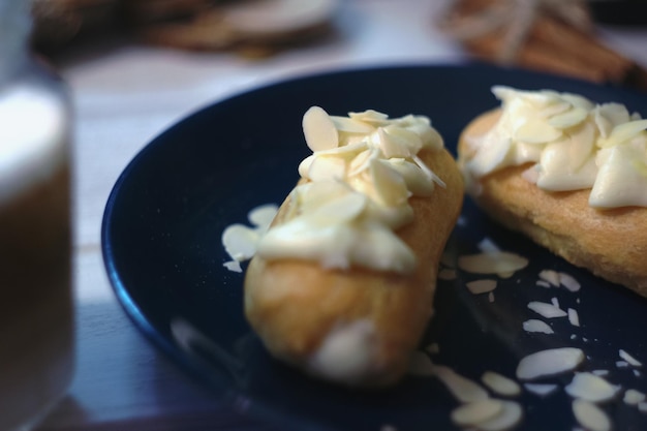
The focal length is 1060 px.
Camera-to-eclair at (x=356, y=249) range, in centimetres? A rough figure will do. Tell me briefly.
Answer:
Maybe 22cm.
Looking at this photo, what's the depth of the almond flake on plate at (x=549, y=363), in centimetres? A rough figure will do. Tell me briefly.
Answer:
About 24cm.
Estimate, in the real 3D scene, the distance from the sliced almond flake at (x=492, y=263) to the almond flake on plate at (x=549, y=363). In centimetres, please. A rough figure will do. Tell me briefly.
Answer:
My estimate is 4cm.
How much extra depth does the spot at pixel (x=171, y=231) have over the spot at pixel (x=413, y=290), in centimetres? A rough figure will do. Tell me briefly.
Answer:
4cm behind.
